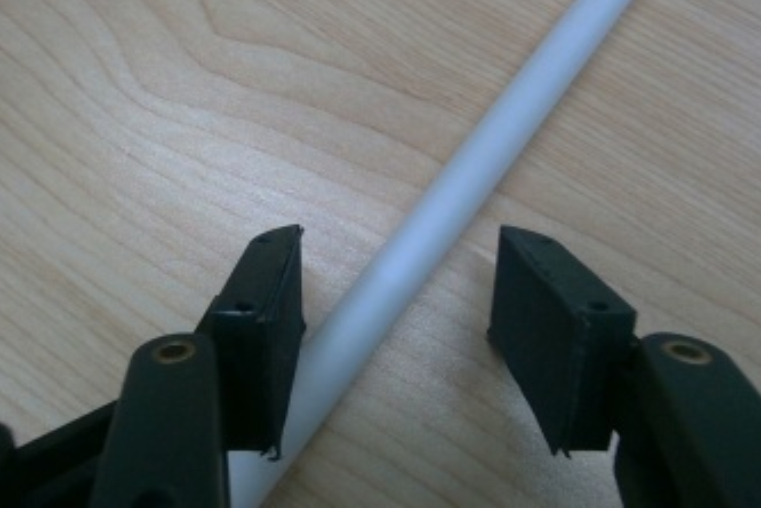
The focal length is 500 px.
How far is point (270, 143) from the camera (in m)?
0.125
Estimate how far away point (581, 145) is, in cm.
12.4
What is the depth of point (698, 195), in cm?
12.0
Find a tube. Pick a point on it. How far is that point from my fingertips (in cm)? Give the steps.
Where the fingertips would meet: pixel (397, 262), depth ≈ 11.2 cm
Tube: pixel (337, 353), depth ≈ 10.0 cm
Forward = object depth − fingertip depth = 10.0 − 11.2 = -1.2 cm
Right of the fingertips ≈ -1.3 cm
Down from the fingertips ≈ 1.8 cm
Distance = √(forward² + right² + down²) = √((-1.2)² + (-1.3)² + 1.8²) = 2.5 cm
